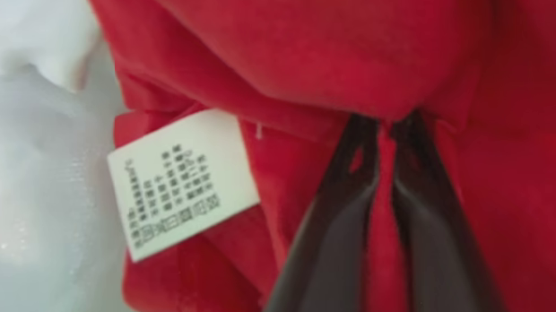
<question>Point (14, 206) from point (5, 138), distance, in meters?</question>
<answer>approx. 0.020 meters</answer>
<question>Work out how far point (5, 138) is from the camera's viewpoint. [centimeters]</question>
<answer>approx. 14.1 centimeters</answer>
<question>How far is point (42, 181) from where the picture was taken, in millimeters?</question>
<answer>approx. 143 millimeters</answer>
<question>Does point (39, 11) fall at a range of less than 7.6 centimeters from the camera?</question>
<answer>no</answer>
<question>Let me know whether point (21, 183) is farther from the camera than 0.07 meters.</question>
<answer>yes</answer>
